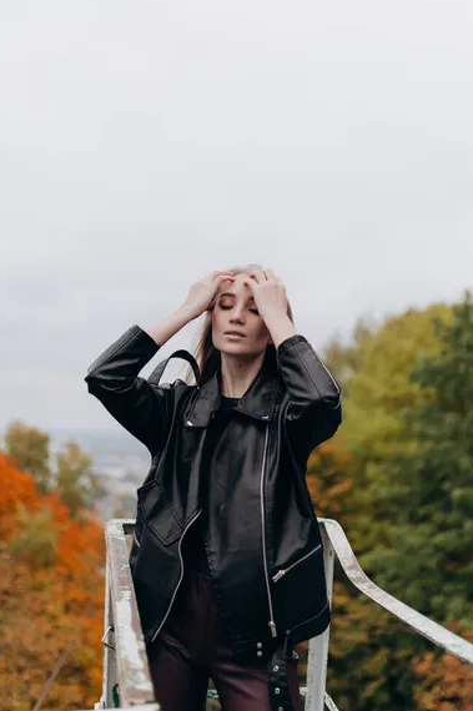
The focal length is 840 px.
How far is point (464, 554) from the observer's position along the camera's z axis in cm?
1927

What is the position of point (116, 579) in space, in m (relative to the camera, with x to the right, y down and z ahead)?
(-0.29, 0.54, 2.01)

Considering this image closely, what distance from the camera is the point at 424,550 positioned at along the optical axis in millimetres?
18828

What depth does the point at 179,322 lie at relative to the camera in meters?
2.52

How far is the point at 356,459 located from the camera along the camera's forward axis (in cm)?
2369

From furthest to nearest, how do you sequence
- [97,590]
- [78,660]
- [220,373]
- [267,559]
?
[97,590] > [78,660] > [220,373] > [267,559]

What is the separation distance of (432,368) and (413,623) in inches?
712

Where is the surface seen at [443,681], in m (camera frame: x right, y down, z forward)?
(4.00, 6.31, 16.14)

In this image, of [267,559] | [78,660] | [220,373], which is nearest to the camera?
[267,559]

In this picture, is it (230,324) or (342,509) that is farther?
(342,509)

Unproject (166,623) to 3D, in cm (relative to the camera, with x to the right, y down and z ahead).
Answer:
(-20, 76, 237)

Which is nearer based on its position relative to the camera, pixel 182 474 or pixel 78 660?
pixel 182 474

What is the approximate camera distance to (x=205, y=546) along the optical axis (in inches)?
92.0

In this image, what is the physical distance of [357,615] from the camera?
19.4 m

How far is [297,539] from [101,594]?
23.7m

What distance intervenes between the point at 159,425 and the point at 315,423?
0.50 metres

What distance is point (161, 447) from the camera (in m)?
2.55

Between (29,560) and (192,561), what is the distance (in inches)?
965

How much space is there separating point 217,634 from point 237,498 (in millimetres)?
376

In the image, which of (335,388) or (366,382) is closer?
(335,388)

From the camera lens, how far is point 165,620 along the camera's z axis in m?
2.29

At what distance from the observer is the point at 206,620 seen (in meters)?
2.32

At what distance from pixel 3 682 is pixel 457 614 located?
376 inches
